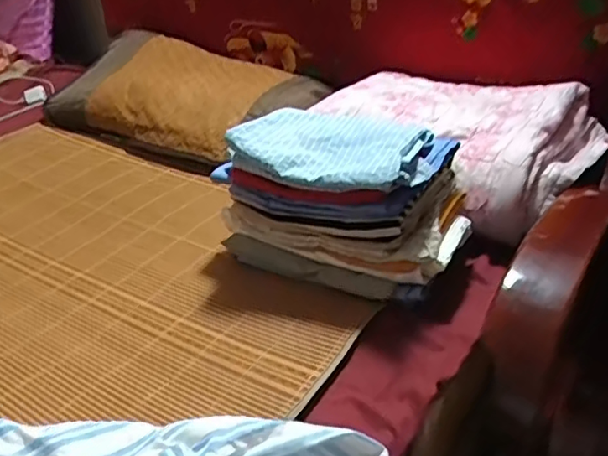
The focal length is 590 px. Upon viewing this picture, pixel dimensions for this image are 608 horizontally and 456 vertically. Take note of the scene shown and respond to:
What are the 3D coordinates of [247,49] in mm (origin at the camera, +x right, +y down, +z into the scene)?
(-129, -411, 1353)

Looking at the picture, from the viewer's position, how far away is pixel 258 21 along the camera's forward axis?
1302 mm

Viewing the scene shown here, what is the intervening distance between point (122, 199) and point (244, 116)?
27.3 centimetres

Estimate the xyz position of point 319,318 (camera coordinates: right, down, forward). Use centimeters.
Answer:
(1.8, 10.9, 70.5)

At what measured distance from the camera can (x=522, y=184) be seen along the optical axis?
0.796 metres

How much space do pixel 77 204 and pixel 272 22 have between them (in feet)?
1.960

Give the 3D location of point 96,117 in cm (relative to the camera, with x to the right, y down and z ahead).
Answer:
(-43.0, -22.9, 122.3)

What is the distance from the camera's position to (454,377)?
645mm

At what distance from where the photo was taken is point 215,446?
526 millimetres

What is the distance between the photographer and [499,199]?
0.800 meters

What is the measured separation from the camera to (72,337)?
736mm

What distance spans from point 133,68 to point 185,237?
52.5 cm

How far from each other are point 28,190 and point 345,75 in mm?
686

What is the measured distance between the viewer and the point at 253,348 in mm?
685

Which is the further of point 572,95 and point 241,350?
point 572,95

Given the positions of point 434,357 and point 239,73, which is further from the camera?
point 239,73

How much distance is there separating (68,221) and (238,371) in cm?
49.1

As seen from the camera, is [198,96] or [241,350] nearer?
[241,350]

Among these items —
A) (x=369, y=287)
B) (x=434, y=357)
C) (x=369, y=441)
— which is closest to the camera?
(x=369, y=441)

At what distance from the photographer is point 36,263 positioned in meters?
0.884

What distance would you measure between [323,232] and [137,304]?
0.267 metres

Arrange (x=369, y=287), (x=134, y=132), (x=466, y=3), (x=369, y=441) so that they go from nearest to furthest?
1. (x=369, y=441)
2. (x=369, y=287)
3. (x=466, y=3)
4. (x=134, y=132)

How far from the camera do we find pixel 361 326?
0.673 metres
